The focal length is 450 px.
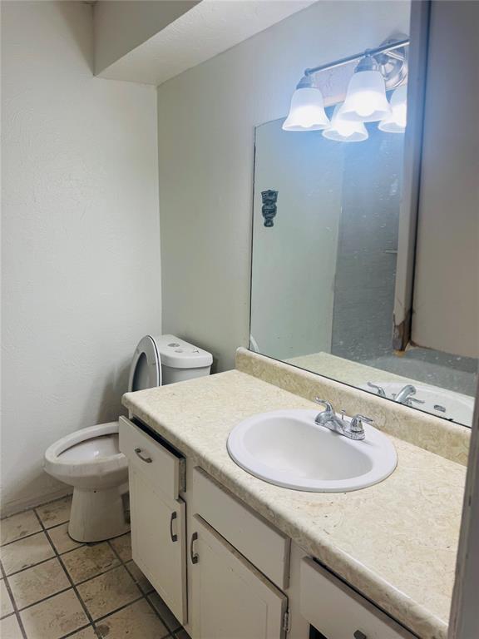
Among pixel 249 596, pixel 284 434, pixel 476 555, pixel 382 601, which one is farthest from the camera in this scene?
pixel 284 434

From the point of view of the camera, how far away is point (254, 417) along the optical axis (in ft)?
4.48

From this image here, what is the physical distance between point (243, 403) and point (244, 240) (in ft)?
2.28

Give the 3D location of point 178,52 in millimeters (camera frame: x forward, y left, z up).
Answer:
(1812, 245, 1071)

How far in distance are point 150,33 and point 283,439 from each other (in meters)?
1.51

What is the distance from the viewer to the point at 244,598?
1094 millimetres

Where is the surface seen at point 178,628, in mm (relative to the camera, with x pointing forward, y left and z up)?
(1595, 216, -1090)

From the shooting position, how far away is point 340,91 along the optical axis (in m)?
1.37

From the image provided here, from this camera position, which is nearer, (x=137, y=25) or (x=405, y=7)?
(x=405, y=7)

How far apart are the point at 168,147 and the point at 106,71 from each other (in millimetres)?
413

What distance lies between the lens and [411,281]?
1.45 ft

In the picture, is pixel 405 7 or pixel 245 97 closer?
pixel 405 7

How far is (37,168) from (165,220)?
2.06 ft

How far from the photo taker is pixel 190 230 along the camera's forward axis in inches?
84.5

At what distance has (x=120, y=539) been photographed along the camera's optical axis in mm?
2031

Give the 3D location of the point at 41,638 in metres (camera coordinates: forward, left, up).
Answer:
(1.54, 0.67, -1.09)

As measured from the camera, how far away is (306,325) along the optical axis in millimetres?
1628

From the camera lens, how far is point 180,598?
4.60 feet

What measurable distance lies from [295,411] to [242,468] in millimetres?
369

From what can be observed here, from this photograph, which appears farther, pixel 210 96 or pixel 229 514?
pixel 210 96

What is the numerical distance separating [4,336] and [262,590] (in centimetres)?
162

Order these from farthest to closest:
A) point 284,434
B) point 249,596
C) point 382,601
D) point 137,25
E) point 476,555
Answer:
point 137,25
point 284,434
point 249,596
point 382,601
point 476,555

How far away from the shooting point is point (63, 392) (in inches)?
89.2
